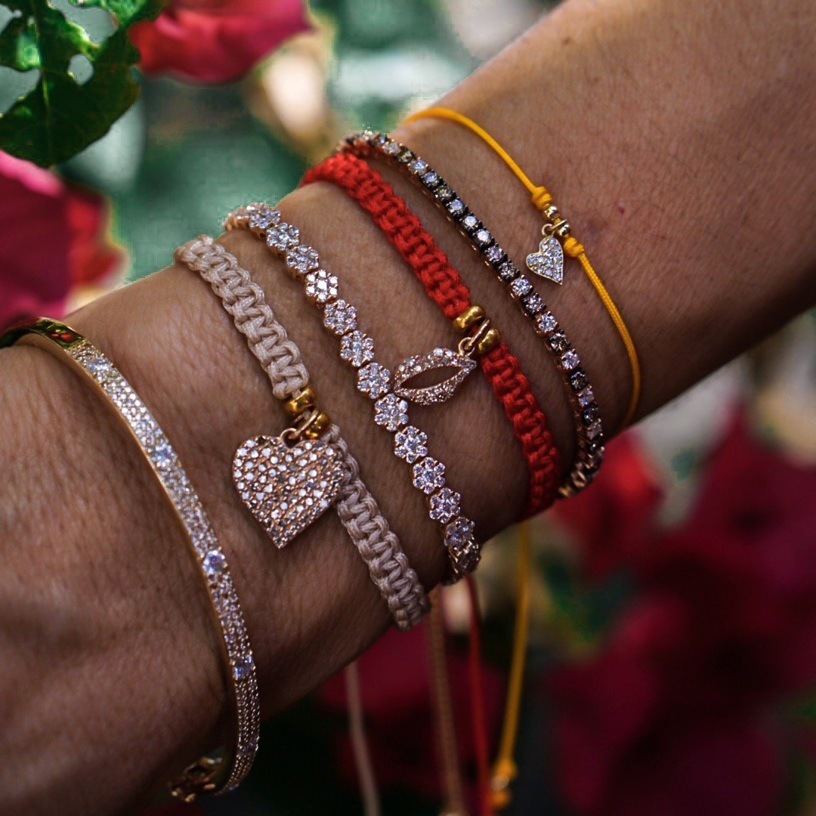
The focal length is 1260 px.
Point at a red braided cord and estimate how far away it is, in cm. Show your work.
Location: (450, 307)
Edges: (345, 153), (558, 483)
Size in the image = sqrt((558 - 345)^2 + (483 - 153)^2) = 393 px
Real size ≈ 5.1 cm
Depth = focal length * real size / size in the image = 1260 * 5.1 / 393 = 16.4 cm
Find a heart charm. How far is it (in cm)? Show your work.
Location: (287, 482)
Edges: (237, 488), (347, 476)
Size in the image = sqrt((347 - 237)^2 + (488 - 476)^2) = 111 px
Real size ≈ 1.3 cm
Depth = focal length * real size / size in the image = 1260 * 1.3 / 111 = 14.8 cm
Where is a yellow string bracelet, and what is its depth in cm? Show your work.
Location: (561, 233)
Edges: (448, 108), (639, 399)
Size in the image = sqrt((639 - 448)^2 + (399 - 108)^2) = 348 px
Real size ≈ 4.6 cm
Depth = focal length * real size / size in the image = 1260 * 4.6 / 348 = 16.7 cm
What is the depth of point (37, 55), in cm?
15.9
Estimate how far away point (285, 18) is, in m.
0.213
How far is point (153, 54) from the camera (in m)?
0.200
